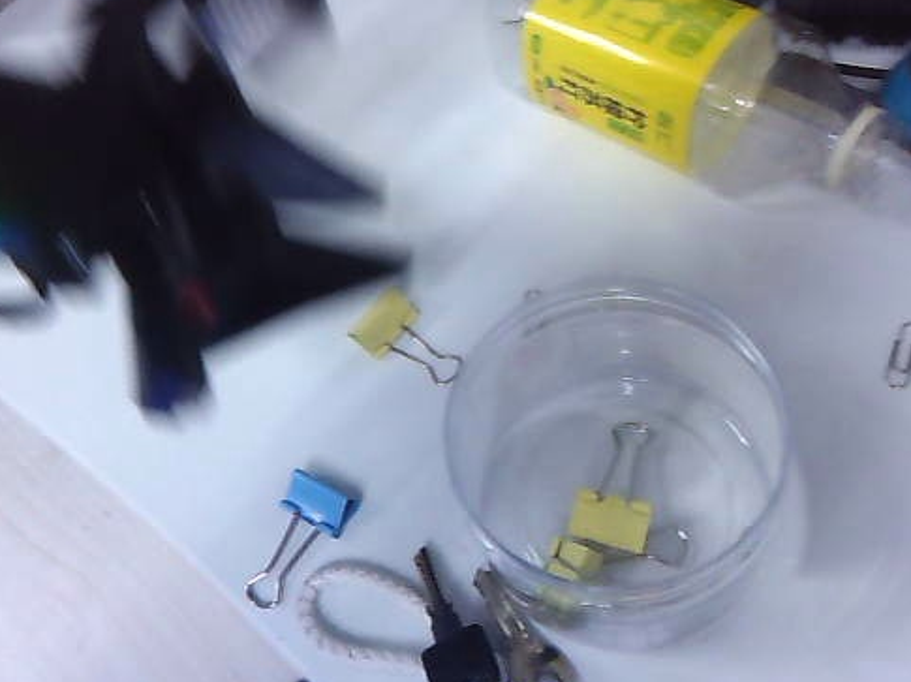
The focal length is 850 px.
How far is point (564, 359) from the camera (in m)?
0.330
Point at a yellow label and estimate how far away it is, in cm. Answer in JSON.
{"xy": [624, 40], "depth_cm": 33.0}
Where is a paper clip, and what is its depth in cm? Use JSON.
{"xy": [314, 502], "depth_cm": 31.0}
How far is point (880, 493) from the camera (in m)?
0.284
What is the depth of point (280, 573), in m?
0.305
